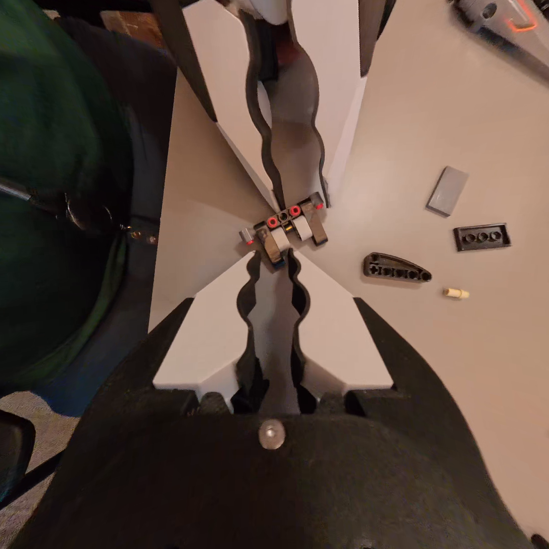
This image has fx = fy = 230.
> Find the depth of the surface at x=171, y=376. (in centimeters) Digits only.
6.5
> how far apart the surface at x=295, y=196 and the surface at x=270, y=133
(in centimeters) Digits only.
4.4
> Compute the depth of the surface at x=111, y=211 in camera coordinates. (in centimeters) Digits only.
20.1
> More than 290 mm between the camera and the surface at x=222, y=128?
no
